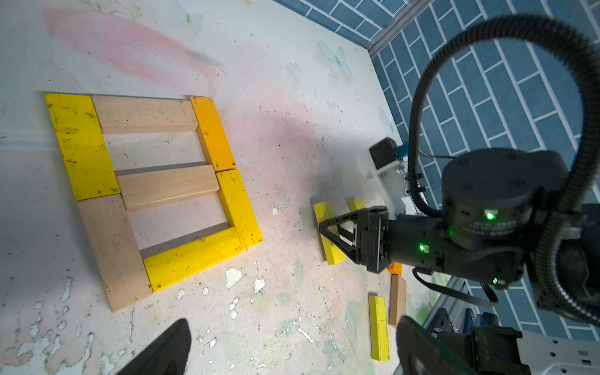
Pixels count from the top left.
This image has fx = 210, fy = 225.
What's the straight-line gap from fingertip to the yellow plank at x=86, y=158?
Answer: About 8.4 inches.
Determine if the tan side block at x=111, y=240 is positioned left of the end effector. True or false?
Answer: True.
From where this photo was taken, how far away is the tan side block at x=111, y=240?
Answer: About 6.9 inches.
